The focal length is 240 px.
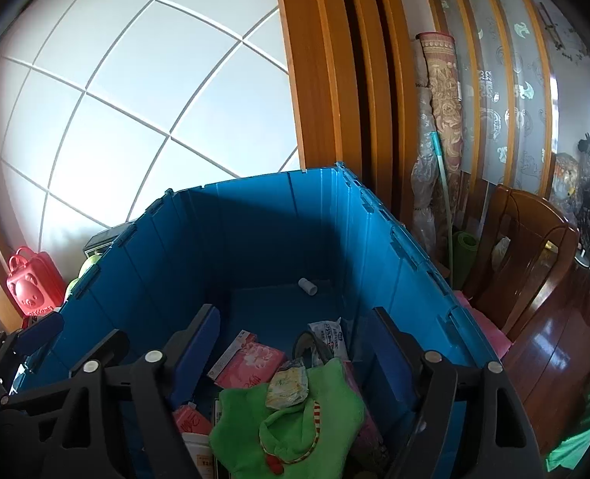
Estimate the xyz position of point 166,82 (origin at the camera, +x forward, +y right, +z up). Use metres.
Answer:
(0.573, -0.420, 0.525)

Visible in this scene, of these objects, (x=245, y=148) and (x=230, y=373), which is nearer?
(x=230, y=373)

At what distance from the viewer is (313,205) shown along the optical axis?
52.6cm

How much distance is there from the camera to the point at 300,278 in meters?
0.597

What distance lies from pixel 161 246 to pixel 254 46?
2.358ft

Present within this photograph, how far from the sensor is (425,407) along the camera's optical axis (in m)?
0.045

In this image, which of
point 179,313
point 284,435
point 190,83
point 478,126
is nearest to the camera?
point 284,435

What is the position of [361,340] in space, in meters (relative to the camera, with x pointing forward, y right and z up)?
(0.339, 0.104, -0.158)

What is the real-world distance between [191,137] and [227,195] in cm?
37.0

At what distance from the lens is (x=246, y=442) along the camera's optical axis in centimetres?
19.1

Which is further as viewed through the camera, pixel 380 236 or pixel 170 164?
pixel 170 164

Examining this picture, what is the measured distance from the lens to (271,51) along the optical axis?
24.91 inches

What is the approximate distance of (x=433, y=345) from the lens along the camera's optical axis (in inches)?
5.58

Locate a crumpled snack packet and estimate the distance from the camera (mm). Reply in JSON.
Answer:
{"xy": [288, 383], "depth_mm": 287}

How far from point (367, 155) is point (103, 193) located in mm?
985

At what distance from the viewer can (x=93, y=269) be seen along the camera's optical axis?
0.227 meters

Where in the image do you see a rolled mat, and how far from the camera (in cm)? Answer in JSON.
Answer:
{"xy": [442, 112], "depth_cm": 78.4}

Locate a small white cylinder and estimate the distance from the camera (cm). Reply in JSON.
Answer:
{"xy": [306, 285], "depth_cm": 57.5}

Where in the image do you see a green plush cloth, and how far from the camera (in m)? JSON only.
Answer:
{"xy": [291, 421], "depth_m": 0.228}

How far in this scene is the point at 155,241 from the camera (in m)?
0.383

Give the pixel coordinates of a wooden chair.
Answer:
(523, 263)

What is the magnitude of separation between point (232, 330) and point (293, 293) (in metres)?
0.176
